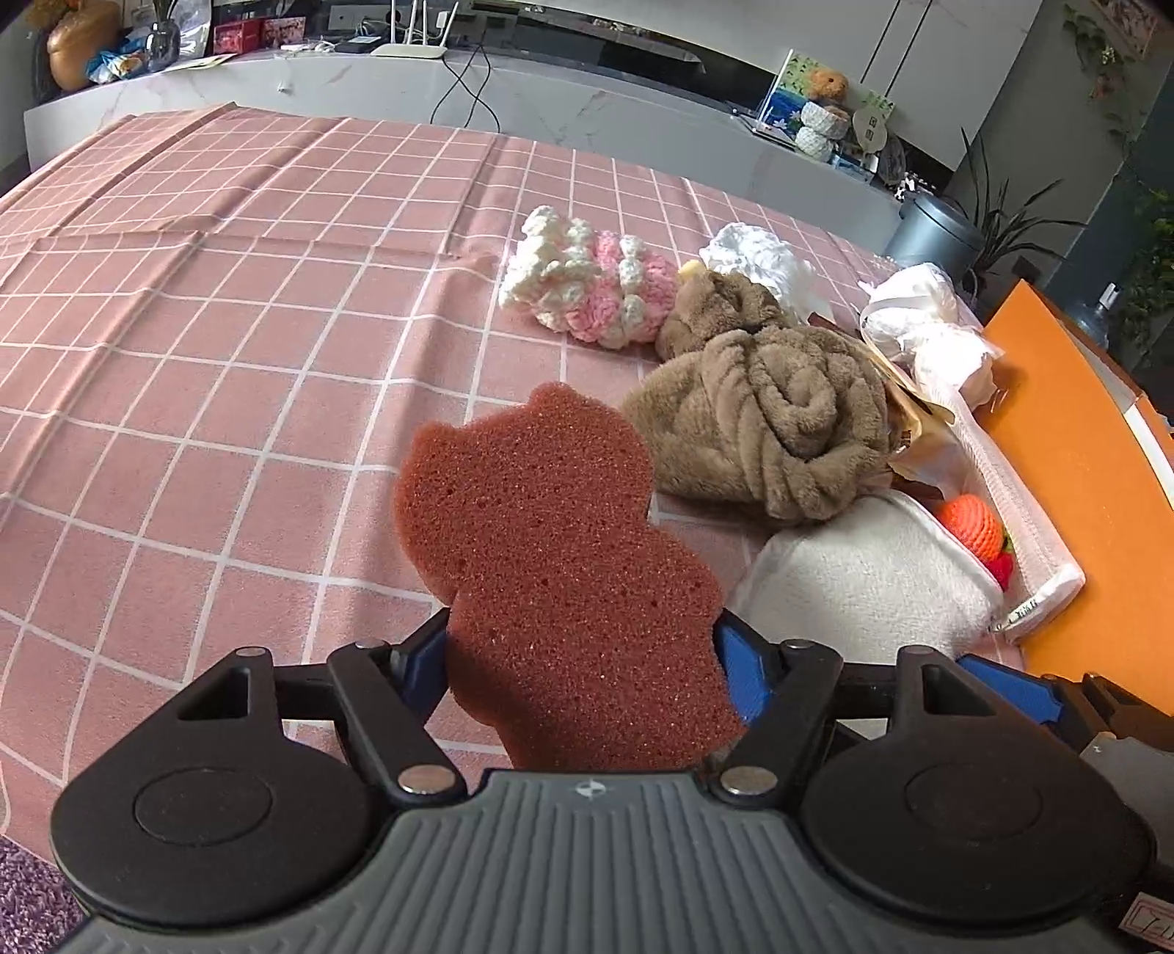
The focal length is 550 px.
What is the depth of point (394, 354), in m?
0.23
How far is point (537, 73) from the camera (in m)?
1.11
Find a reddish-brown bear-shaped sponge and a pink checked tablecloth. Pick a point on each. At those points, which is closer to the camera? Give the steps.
Reddish-brown bear-shaped sponge: pixel (550, 543), depth ≈ 13.4 cm
Pink checked tablecloth: pixel (220, 330), depth ≈ 21.2 cm
Depths: 13.4 < 21.2
Closer to the camera: reddish-brown bear-shaped sponge
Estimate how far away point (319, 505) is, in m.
0.18
